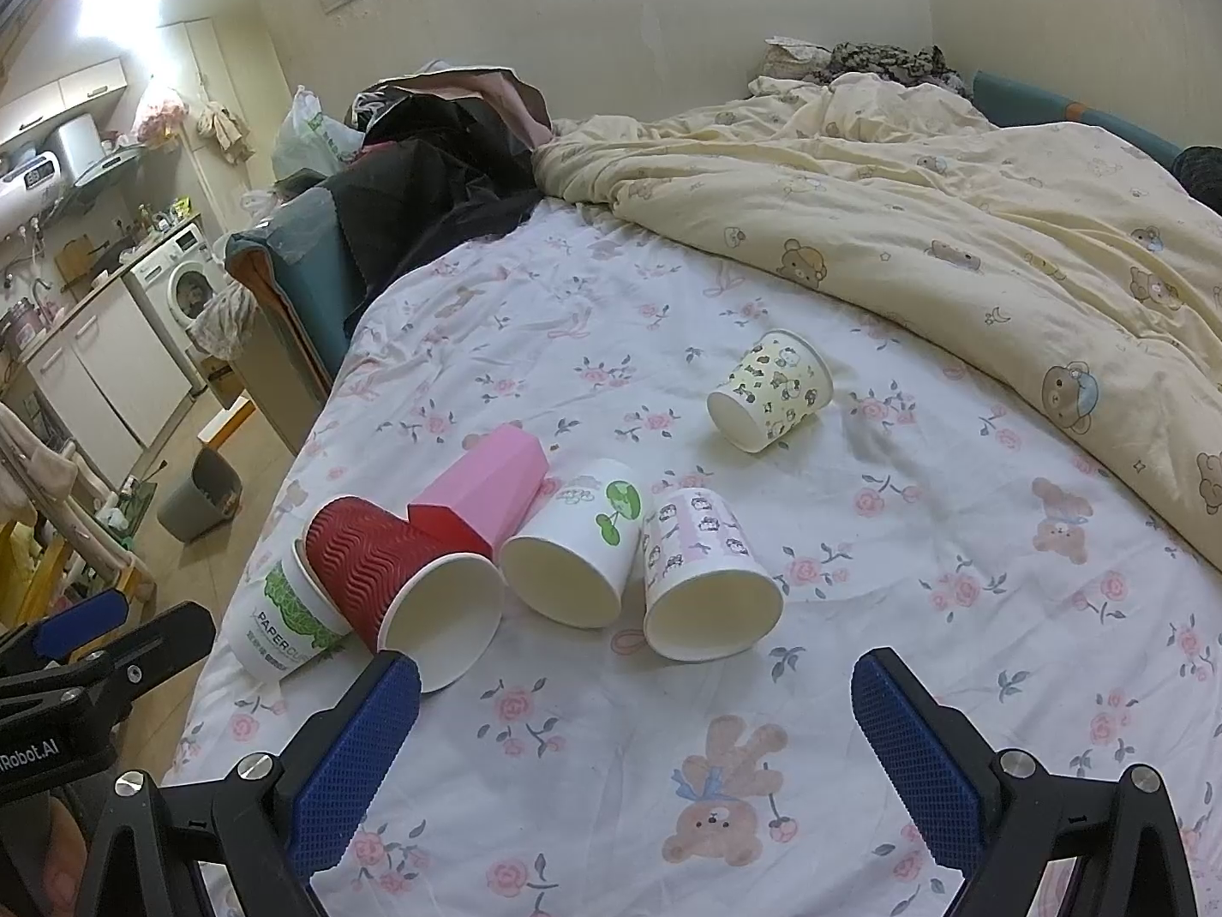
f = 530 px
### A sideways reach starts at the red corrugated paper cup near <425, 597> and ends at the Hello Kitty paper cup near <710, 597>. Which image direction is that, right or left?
Right.

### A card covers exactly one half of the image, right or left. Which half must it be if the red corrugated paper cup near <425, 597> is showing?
Right.

